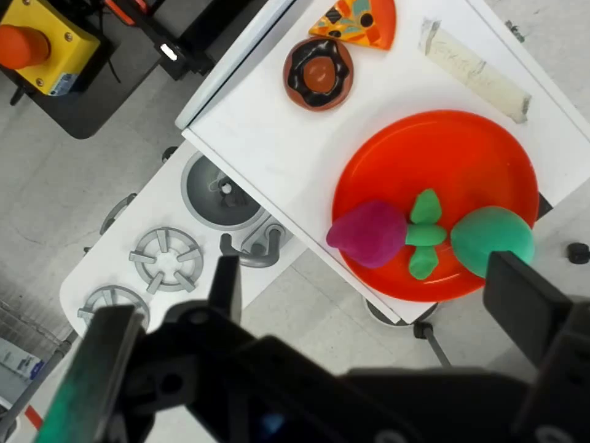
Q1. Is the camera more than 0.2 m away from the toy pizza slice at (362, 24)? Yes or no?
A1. Yes

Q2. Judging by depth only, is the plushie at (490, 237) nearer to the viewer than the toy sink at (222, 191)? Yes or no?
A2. Yes

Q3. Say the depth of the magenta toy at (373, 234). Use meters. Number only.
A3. 0.391

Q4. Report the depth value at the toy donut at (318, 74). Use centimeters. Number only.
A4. 36.9

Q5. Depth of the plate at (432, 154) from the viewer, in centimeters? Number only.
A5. 41.0

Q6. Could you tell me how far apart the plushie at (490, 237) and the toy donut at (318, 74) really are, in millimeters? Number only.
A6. 199

